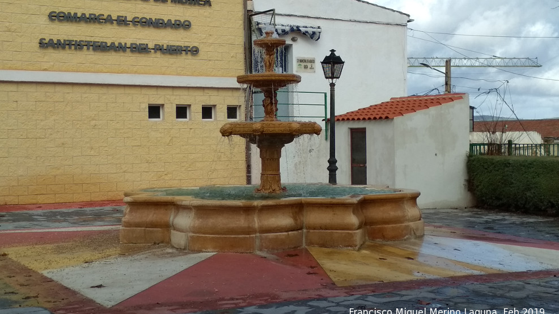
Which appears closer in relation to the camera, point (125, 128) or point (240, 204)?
point (240, 204)

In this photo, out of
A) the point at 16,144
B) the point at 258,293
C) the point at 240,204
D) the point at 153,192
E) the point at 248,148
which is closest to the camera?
the point at 258,293

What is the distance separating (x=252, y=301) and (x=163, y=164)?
11.7 m

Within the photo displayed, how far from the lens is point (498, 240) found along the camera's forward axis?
35.7 ft

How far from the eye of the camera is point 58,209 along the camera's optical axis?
50.3ft

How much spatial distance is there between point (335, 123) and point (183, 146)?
4728mm

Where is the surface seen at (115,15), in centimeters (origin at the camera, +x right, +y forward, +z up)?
(-426, 1702, 370)

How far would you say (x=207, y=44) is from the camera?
18168 mm

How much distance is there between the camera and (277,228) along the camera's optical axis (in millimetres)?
8560

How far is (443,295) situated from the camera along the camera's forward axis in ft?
21.3

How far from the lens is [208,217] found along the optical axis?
8.55 m

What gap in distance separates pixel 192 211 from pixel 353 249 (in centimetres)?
221

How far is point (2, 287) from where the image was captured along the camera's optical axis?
273 inches

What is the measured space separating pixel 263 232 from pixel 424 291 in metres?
2.52

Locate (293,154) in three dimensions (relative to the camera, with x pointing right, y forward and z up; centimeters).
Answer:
(44, 1972, 8)

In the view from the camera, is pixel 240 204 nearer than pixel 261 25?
Yes

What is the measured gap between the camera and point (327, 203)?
8.77m

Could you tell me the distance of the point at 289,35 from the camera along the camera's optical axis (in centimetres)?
2093

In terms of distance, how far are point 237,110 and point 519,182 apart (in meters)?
7.84

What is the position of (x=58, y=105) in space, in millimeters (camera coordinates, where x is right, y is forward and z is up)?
(-5535, 16326, 1283)

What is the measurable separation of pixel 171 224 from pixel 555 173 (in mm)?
10676

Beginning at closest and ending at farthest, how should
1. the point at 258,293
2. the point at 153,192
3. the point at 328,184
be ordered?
the point at 258,293, the point at 153,192, the point at 328,184

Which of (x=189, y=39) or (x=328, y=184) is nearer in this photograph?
(x=328, y=184)
